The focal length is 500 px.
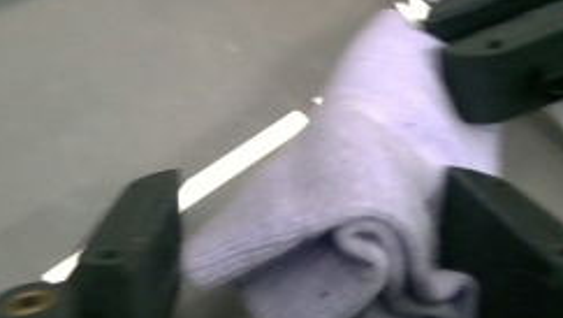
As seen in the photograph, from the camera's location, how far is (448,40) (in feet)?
0.358

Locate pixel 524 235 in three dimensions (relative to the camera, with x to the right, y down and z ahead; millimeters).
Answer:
(35, 11, 73)

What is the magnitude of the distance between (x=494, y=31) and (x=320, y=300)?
7.5 cm

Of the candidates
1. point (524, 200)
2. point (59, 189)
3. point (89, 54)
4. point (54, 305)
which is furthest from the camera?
point (89, 54)

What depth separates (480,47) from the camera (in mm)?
112

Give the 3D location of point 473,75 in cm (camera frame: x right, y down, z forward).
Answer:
(4.0, -1.7, 10.7)

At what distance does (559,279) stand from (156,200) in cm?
6.0

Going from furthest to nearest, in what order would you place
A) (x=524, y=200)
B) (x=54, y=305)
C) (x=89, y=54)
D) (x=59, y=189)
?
(x=89, y=54) > (x=59, y=189) > (x=524, y=200) > (x=54, y=305)

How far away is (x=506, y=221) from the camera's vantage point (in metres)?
0.076

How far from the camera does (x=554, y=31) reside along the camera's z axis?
0.354ft

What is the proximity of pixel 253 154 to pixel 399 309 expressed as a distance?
0.194 feet

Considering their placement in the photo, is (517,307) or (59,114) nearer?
(517,307)

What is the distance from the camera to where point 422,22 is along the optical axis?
0.110 meters

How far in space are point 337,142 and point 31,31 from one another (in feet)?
0.293

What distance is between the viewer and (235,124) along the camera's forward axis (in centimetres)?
13.2

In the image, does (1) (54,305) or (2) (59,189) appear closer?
(1) (54,305)

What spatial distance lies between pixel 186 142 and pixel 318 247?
0.056 metres

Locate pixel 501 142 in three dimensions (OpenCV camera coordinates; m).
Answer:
(0.068, -0.005, 0.159)

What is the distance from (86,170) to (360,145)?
64 mm

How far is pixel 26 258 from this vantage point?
3.87 inches

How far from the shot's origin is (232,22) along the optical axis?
150 millimetres

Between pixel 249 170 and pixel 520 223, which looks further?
pixel 249 170

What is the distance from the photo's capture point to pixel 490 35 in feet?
0.377
